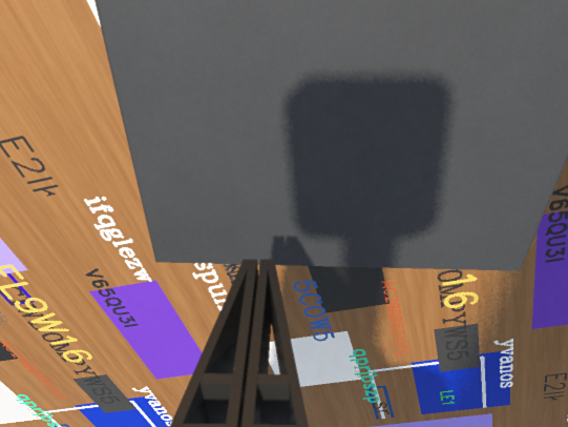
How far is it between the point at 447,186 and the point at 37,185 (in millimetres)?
143

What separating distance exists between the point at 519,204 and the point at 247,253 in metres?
0.08

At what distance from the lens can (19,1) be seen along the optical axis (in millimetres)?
144

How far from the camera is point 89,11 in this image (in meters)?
0.14

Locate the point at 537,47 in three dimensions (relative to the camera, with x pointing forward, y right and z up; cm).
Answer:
(11.0, 5.6, 3.6)

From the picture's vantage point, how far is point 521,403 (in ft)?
0.88

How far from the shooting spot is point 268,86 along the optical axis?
0.12m

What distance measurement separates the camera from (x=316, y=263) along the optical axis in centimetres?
15.5

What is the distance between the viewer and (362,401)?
273 mm

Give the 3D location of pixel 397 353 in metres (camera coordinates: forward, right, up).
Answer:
(0.244, 0.055, -0.068)

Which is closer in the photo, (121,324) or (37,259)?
(37,259)

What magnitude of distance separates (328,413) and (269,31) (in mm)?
231

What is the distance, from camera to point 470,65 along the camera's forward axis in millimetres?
113

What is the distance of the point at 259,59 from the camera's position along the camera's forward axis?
4.50 inches

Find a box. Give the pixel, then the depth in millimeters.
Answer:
(354, 101), 120 millimeters

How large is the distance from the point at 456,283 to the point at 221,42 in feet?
0.48
